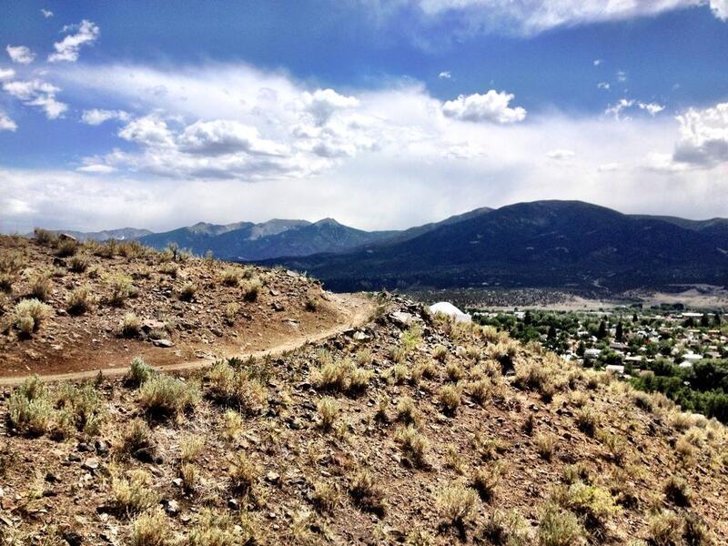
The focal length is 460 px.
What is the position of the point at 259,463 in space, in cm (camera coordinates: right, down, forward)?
(-209, 382, 913)

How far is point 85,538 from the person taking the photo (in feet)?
20.7

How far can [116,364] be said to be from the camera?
11633 mm

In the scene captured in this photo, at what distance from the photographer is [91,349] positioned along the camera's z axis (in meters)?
12.1

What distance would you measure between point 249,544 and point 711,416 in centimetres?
5167

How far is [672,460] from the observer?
1584cm

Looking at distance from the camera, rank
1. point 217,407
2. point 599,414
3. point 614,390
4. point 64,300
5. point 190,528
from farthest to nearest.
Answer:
1. point 614,390
2. point 599,414
3. point 64,300
4. point 217,407
5. point 190,528

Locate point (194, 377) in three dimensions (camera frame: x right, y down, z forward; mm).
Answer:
(-4192, 2574, 11266)

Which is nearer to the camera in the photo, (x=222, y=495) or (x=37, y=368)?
(x=222, y=495)

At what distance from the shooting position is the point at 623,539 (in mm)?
10656

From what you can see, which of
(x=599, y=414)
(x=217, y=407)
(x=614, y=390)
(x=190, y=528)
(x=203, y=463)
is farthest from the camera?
(x=614, y=390)

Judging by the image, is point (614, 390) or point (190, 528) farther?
point (614, 390)

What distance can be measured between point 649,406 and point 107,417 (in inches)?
837

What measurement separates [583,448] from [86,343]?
15.0 metres

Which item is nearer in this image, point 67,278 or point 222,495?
point 222,495

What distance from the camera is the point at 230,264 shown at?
22.8 metres

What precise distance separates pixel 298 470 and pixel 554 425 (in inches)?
385

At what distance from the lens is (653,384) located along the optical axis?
175 feet

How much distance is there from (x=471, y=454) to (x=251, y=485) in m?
6.41

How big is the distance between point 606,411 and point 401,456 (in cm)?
1089

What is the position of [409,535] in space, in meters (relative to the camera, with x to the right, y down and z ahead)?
(0.86, 5.01, 8.71)

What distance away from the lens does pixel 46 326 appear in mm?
12500

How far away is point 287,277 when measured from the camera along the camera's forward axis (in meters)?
23.0
